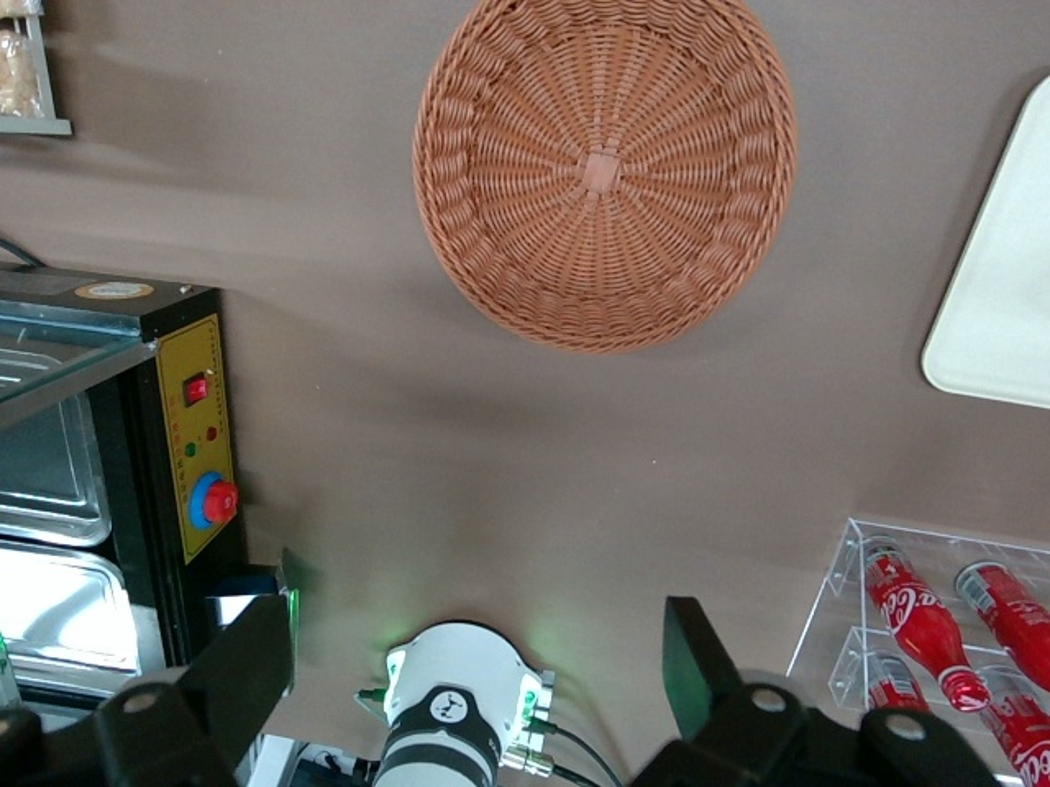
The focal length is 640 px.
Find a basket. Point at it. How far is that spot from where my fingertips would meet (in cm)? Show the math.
Where the fingertips would meet: at (482, 605), depth ≈ 16.3 cm
Basket: at (602, 163), depth ≈ 52.6 cm
Ahead = object depth - fingertip depth = 52.6 - 16.3 = 36.3 cm
Right of the fingertips ≈ 7.3 cm
Down from the fingertips ≈ -25.0 cm
Straight-line distance = √(ahead² + right² + down²) = √(36.3² + 7.3² + (-25.0)²) = 44.7 cm
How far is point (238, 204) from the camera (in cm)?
58.6
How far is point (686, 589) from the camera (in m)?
0.689
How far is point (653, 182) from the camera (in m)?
0.527
